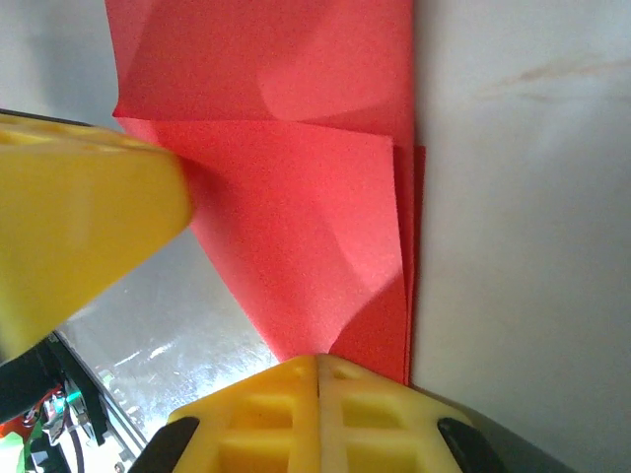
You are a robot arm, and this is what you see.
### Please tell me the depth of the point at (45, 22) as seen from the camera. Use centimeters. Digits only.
14.5

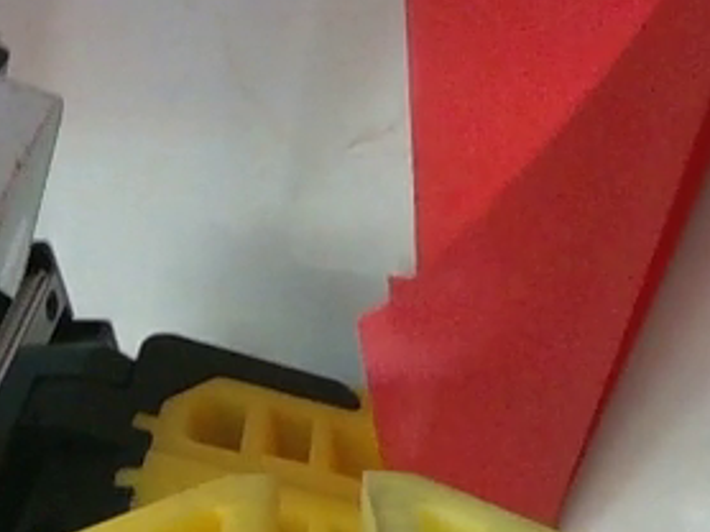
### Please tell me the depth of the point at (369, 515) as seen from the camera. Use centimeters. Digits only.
8.5

